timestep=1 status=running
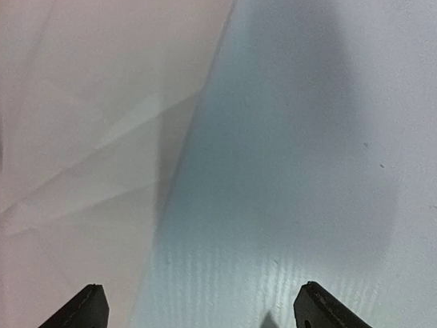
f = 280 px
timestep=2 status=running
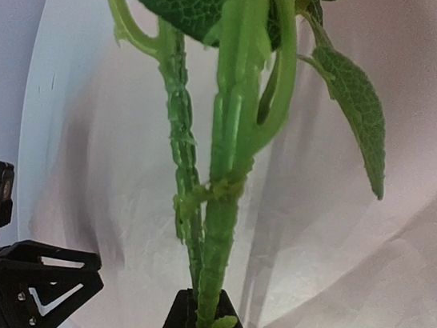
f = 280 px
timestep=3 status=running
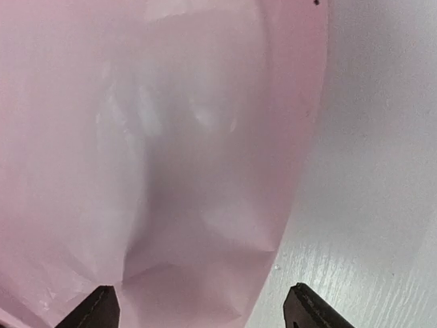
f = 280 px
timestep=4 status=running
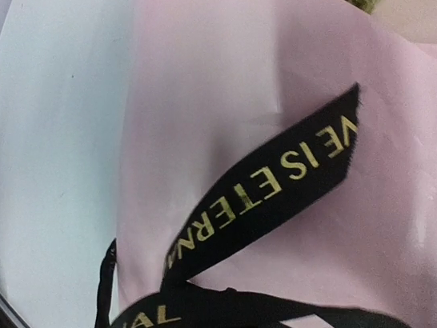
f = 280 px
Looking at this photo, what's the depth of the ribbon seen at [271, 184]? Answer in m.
0.096
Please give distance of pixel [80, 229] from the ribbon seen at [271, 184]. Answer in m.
0.195
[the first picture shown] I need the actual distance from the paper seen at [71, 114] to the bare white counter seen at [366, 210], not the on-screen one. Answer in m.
0.186
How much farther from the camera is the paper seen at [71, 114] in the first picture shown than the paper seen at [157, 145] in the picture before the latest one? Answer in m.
0.023
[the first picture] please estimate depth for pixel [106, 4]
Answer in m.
0.152
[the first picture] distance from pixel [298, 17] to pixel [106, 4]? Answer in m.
0.123
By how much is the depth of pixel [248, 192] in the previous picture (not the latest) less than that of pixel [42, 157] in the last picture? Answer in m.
0.116
